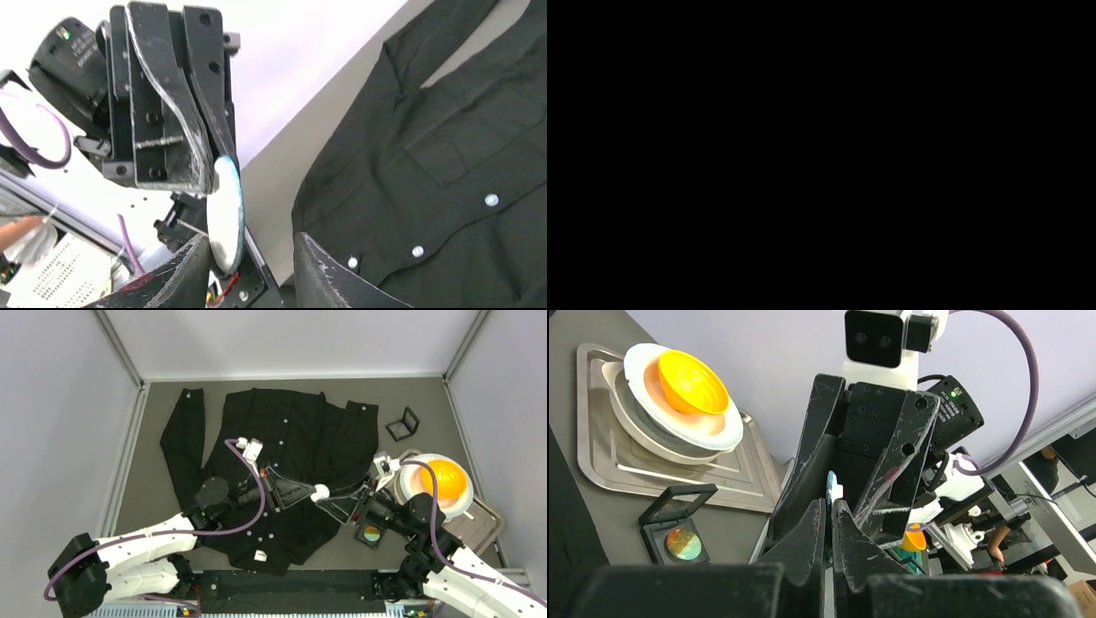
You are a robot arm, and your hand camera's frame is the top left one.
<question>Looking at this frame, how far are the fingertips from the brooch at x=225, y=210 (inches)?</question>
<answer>approx 1.0 inches</answer>
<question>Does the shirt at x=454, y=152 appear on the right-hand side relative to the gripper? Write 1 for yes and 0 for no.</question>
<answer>1</answer>
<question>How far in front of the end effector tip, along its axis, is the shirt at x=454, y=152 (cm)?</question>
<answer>22.8 centimeters ahead.</answer>
